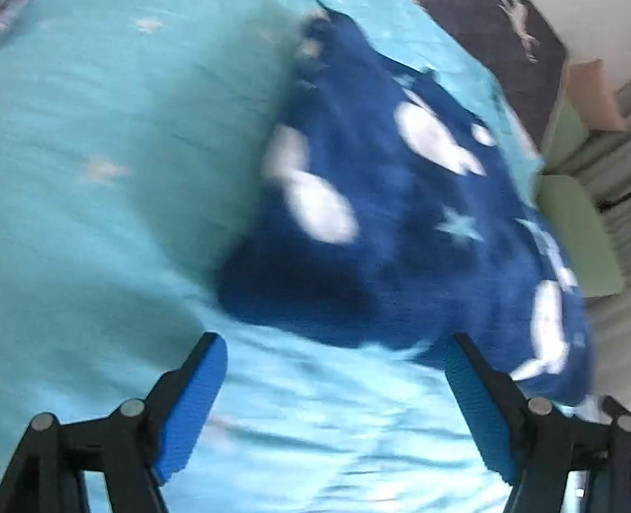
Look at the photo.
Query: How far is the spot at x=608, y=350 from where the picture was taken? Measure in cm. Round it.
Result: 89
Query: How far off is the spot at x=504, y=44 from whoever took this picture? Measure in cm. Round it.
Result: 82
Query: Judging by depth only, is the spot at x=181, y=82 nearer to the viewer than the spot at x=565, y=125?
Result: Yes
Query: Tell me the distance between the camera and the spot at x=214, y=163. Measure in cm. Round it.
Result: 15
